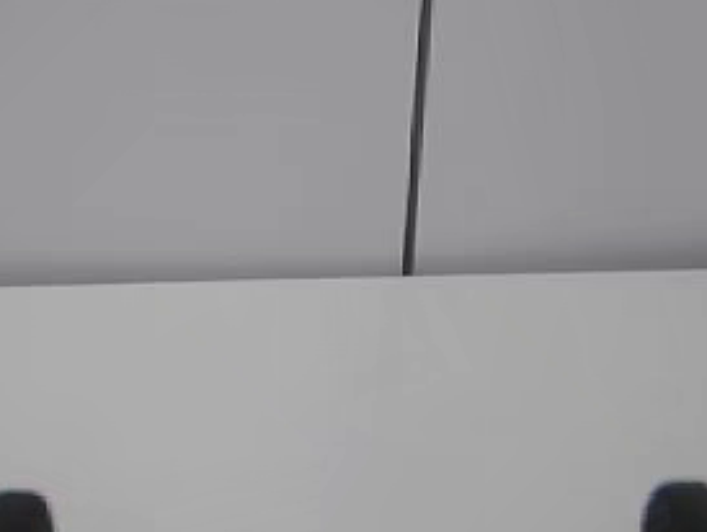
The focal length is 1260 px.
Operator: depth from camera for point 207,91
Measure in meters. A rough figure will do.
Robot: 0.62 m
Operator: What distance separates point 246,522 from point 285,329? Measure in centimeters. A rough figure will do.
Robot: 14 cm
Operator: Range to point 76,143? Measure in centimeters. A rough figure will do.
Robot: 63 cm
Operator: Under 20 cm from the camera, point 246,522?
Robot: no
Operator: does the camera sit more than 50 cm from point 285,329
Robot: yes
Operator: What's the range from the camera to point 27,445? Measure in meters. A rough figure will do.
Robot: 0.55 m
